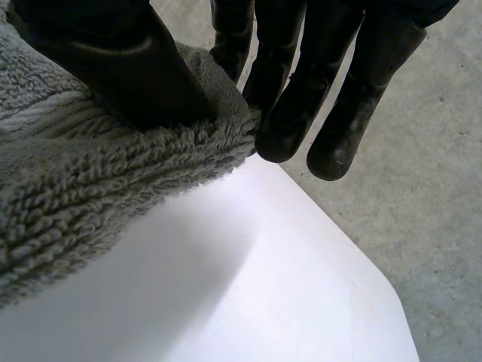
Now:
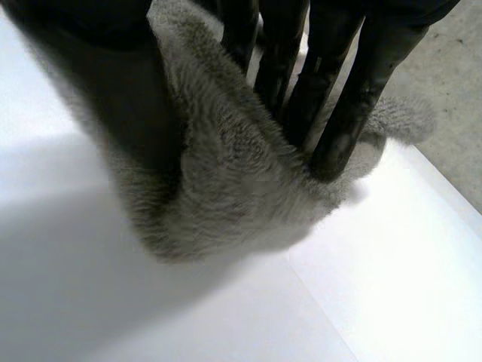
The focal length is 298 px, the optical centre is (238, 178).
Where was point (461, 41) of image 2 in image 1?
out of view
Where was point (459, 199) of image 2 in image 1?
[270, 166]
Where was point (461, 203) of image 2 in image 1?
[272, 169]
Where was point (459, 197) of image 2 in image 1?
[271, 164]
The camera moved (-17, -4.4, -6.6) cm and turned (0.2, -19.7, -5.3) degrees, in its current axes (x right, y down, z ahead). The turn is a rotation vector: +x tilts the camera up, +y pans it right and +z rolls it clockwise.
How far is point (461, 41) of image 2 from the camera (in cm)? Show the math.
Same point in image 1: out of view, so can't triangulate
Estimated depth ~ 51.2 cm
